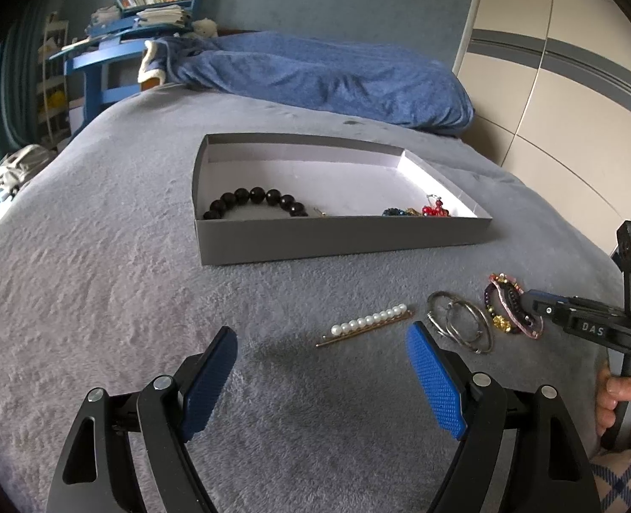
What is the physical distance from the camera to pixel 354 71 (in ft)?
2.876

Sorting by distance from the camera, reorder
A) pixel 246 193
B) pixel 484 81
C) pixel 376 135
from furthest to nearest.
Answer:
pixel 484 81
pixel 376 135
pixel 246 193

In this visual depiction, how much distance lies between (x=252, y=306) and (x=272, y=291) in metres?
0.016

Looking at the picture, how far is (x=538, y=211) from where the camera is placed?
47.8 cm

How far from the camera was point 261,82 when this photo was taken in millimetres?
784

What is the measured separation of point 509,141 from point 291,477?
179.1cm

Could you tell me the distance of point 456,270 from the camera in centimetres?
21.2

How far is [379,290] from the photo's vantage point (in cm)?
17.4

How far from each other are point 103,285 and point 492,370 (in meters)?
0.263

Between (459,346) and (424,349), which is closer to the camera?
(424,349)

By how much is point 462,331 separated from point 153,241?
9.18 inches

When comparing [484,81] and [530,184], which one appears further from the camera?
[484,81]

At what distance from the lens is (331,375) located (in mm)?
122

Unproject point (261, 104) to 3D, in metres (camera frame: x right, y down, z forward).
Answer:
(-0.157, -0.432, 0.644)

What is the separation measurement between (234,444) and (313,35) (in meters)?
1.901

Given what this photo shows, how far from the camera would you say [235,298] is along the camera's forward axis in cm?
14.8

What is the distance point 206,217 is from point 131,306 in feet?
0.285

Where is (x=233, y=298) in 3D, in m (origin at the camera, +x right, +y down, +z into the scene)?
(-0.049, 0.025, 0.147)

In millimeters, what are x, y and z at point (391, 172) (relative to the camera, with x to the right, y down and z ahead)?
(110, -123, 359)

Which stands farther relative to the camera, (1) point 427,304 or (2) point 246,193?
(2) point 246,193

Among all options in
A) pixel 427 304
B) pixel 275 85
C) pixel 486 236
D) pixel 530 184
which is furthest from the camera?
pixel 530 184

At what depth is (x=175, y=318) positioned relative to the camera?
0.127 metres

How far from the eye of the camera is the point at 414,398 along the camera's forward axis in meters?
0.116
